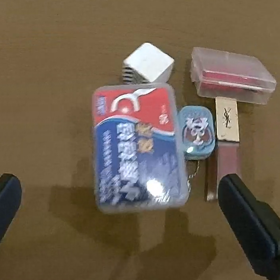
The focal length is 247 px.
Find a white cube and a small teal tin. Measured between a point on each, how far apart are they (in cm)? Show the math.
White cube: pixel (149, 63), depth: about 17.6 cm
Small teal tin: pixel (195, 130), depth: about 16.6 cm
Difference in the image plane: about 5.7 cm
Depth difference = 17.6 - 16.6 = 1.0 cm
Total distance = sqrt(difference in the image plane^2 + depth difference^2) = sqrt(5.7^2 + 1.0^2) = 5.8 cm
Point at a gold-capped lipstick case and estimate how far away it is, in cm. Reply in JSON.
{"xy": [227, 132], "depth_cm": 17.0}
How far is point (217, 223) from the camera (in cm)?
16.0
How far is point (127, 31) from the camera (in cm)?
23.0
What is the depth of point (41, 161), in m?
0.176
